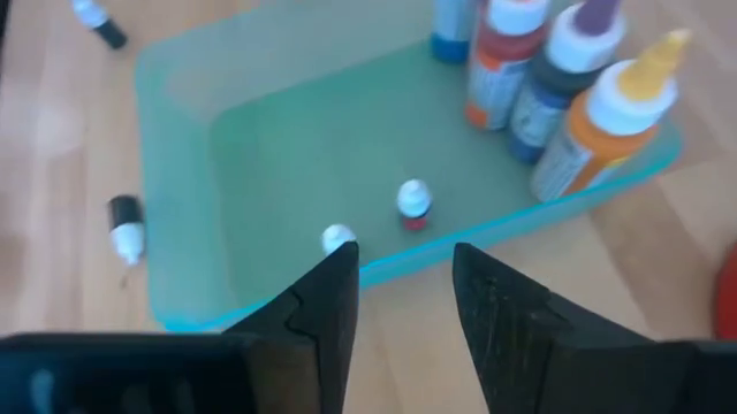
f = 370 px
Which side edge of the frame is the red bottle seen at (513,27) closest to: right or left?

Right.

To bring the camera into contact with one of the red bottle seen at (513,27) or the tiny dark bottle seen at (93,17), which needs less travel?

The red bottle.

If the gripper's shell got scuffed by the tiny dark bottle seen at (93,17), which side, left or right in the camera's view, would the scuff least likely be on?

Right.

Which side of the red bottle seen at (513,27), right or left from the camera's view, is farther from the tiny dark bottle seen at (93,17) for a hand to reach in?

Right.

